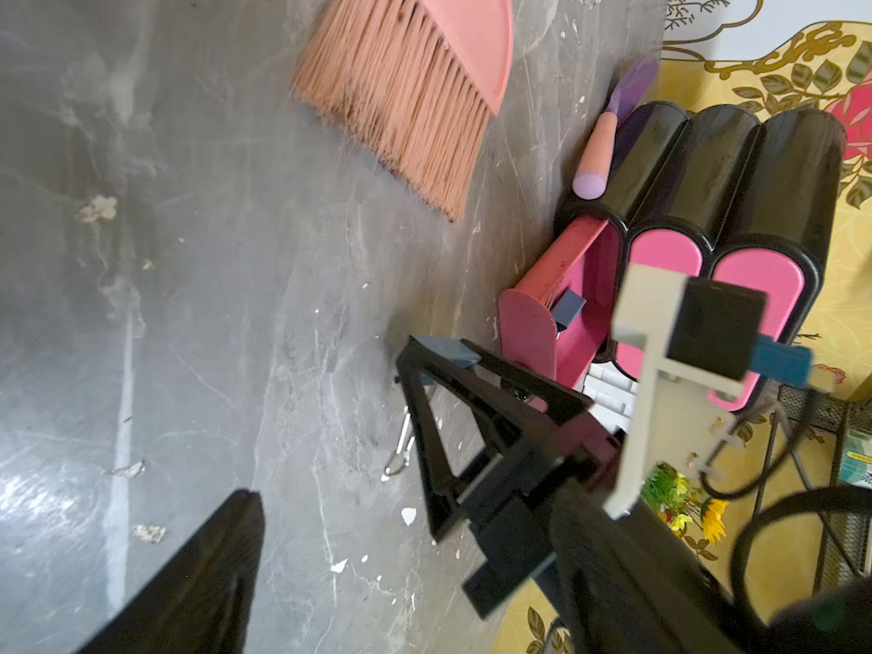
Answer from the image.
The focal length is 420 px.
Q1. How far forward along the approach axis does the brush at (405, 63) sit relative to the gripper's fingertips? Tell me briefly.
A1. Looks like 12.9 centimeters.

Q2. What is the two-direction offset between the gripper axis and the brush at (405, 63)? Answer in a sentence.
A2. Shift 0.2 centimeters right and 8.3 centimeters up.

